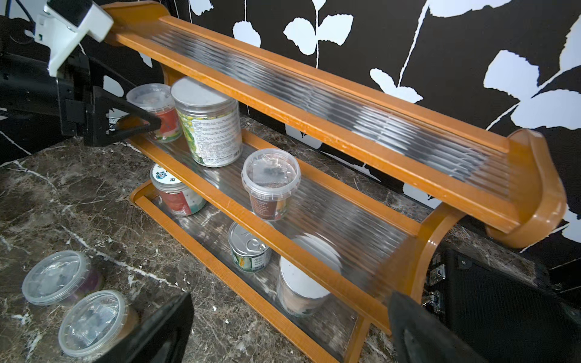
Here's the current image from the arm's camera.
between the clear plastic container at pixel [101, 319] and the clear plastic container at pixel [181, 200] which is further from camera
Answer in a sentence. I think the clear plastic container at pixel [181, 200].
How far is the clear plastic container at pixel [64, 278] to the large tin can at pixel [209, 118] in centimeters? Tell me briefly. Estimated: 30.3 centimetres.
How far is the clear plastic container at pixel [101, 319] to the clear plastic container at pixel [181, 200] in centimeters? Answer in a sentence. I get 18.6 centimetres.
